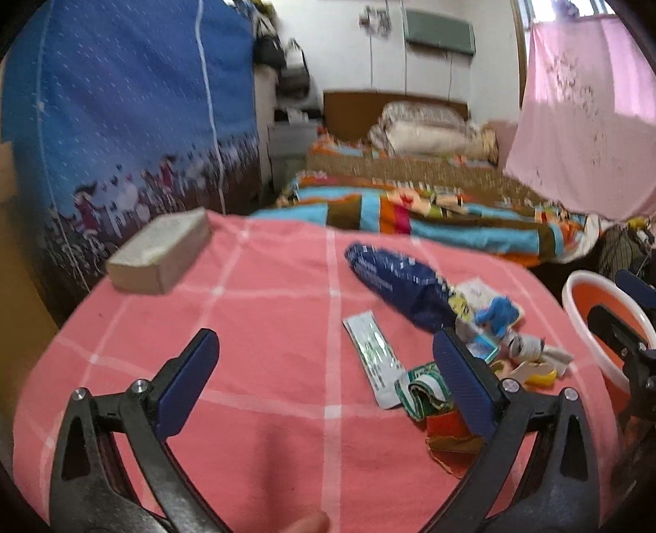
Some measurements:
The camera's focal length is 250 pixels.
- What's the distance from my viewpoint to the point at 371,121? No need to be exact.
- It's about 2.04 meters away.
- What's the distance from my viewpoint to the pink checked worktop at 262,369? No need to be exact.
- It's about 0.15 meters away.
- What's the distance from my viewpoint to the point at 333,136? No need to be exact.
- It's about 2.10 meters away.
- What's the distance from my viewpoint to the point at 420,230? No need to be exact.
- It's about 0.55 meters away.
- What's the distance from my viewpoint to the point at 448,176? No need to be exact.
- It's about 1.15 meters away.
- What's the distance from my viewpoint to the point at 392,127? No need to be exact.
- It's about 1.68 meters away.
